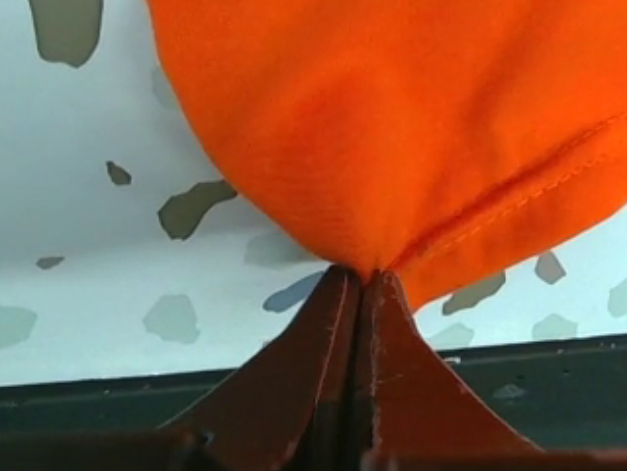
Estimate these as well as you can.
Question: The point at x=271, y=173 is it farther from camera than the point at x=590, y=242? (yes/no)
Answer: no

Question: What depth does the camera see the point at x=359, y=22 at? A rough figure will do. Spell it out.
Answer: fourteen centimetres

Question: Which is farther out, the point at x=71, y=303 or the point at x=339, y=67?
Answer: the point at x=71, y=303

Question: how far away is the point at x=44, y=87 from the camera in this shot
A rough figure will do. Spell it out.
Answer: fourteen centimetres

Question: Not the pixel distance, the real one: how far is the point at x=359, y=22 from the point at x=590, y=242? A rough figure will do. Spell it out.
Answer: nine centimetres

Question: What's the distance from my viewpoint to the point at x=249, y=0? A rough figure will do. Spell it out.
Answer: thirteen centimetres

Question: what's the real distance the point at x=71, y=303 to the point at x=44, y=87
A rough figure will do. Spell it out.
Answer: five centimetres

